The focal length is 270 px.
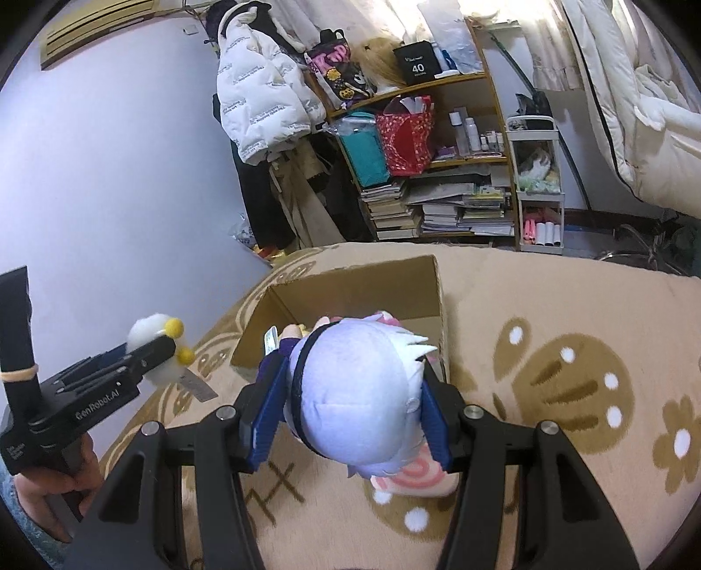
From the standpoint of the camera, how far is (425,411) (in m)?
0.090

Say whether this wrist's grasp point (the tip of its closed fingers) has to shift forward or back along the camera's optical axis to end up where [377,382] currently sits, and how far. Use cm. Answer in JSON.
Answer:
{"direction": "back", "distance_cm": 3.6}

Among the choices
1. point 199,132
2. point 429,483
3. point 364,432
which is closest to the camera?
point 364,432

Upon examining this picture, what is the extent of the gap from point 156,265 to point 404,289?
48.03 inches

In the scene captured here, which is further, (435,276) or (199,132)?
(199,132)

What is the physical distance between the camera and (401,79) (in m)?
0.793

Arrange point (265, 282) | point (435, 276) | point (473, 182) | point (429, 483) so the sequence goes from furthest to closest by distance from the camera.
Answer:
1. point (473, 182)
2. point (265, 282)
3. point (435, 276)
4. point (429, 483)

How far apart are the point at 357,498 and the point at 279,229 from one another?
3.910 ft

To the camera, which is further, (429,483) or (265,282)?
(265,282)

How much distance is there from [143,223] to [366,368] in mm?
1342

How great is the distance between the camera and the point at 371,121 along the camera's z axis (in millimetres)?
901

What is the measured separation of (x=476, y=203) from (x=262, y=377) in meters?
1.110

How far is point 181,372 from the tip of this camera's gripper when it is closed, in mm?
155

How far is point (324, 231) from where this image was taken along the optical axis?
1298mm

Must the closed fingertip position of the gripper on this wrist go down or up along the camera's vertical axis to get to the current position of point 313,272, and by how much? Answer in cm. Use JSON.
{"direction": "up", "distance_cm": 7.7}

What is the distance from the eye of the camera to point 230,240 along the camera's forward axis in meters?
1.318

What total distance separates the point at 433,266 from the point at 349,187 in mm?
1081

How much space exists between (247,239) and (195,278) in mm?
335

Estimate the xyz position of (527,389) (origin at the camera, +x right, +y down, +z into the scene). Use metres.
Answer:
(0.200, 0.110, 0.241)

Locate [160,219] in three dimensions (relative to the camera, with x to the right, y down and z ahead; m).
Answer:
(-0.900, -0.339, 1.024)

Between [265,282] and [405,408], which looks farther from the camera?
[265,282]

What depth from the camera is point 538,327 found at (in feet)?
0.953

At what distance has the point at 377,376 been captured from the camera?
0.094 meters

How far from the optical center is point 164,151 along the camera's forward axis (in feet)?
3.145

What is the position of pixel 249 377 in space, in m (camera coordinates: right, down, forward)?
(-0.118, 0.102, 0.293)

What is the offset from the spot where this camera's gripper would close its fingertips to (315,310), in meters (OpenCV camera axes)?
(-0.053, -0.007, 0.277)

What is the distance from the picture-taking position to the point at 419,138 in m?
0.843
